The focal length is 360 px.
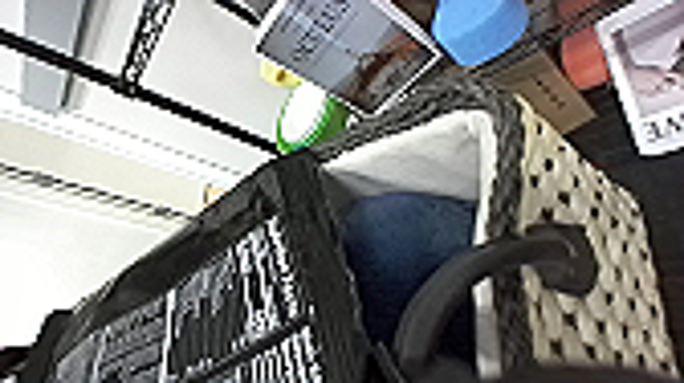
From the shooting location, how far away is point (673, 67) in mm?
584

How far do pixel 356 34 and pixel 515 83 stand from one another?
30.7cm

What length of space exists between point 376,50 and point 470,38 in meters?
0.15

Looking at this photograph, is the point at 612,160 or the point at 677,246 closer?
the point at 677,246

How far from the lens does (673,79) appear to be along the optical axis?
58.1 cm

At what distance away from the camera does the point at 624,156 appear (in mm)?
662

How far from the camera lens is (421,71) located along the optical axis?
0.59 metres

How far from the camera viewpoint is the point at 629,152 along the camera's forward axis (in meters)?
0.66

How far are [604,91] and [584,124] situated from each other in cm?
7.4

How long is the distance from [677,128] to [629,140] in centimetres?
8.8

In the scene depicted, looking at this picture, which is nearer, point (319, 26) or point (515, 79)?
point (319, 26)

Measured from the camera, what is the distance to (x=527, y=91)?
644 millimetres

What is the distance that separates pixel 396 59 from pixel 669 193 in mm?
515

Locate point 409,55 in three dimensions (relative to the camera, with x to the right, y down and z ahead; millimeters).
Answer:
(124, -225, 573)

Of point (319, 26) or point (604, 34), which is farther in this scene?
point (604, 34)

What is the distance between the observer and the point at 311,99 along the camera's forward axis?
69.2 centimetres

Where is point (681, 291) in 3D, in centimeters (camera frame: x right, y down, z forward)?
(54.9, 15.2, 55.3)

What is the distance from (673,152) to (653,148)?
0.04m

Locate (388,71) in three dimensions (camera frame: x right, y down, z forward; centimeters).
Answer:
(9.4, -20.5, 58.9)

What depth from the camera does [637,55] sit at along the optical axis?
61.9 cm

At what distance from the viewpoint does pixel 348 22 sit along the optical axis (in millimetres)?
529
